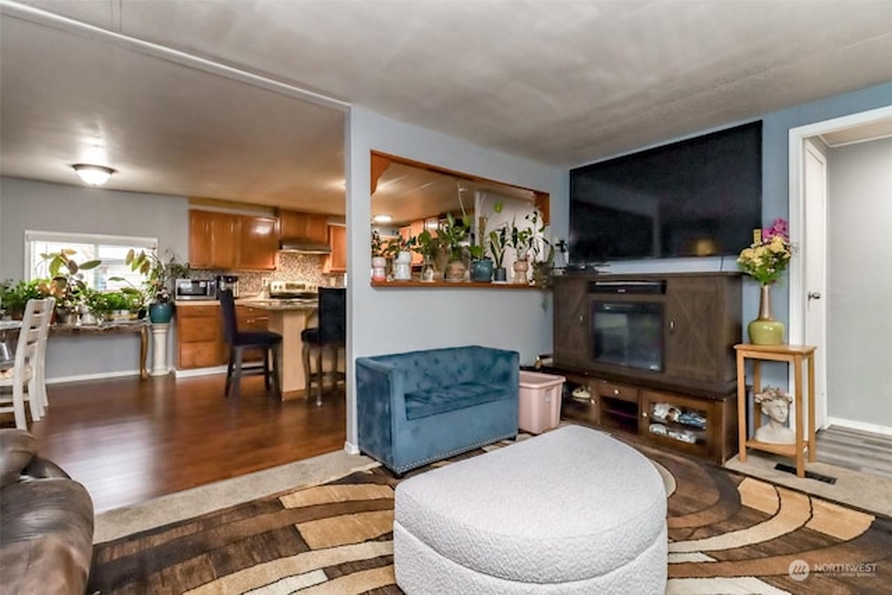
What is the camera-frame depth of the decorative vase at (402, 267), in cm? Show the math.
Opposite edges: (402, 250), (402, 280)
True size across the view: about 23.4 cm
Size in pixels = 280 - 250 = 30 px
Focal length: about 420 px
Depth = focal length * true size / size in pixels = 420 * 23.4 / 30 = 327.6 cm
